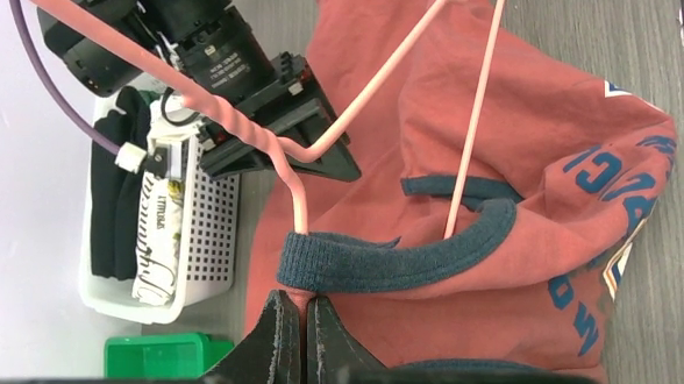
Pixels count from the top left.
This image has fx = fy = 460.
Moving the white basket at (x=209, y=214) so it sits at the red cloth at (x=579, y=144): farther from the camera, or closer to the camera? closer
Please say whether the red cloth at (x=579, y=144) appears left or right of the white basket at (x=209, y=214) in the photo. right
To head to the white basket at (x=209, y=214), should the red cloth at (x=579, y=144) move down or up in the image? down
